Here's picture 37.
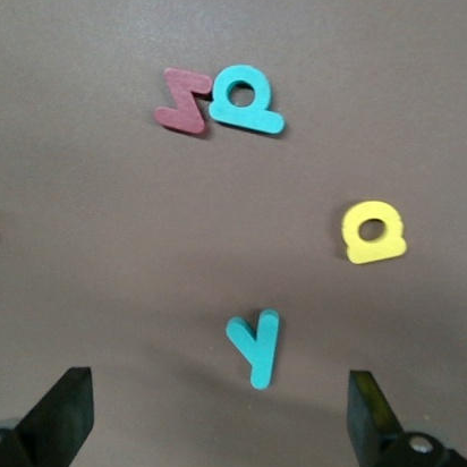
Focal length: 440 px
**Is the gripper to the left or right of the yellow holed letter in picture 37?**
left

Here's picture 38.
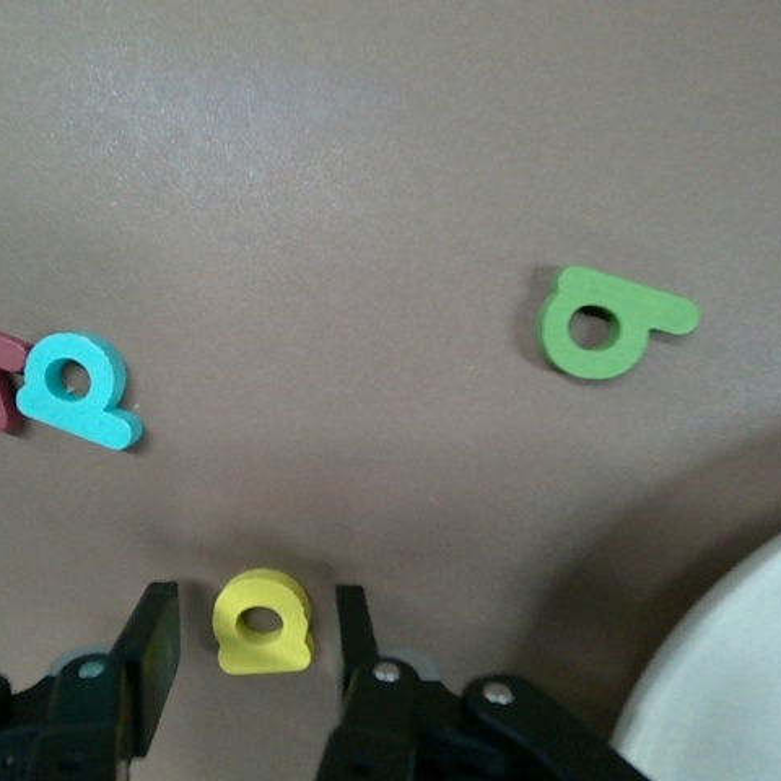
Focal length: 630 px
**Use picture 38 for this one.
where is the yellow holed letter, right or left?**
left

